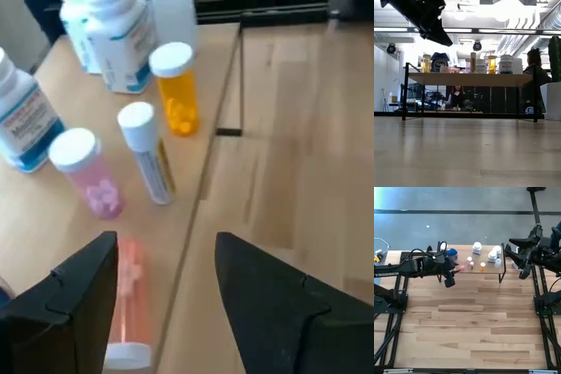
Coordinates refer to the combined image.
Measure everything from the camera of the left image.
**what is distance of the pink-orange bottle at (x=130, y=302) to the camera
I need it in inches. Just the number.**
7.2

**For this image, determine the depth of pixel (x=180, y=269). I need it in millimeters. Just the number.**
196

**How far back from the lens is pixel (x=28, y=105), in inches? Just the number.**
8.6

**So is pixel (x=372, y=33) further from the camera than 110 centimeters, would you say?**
No

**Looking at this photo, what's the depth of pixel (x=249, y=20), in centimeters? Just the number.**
55.8

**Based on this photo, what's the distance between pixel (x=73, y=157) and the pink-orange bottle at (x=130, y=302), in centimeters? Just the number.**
8.5

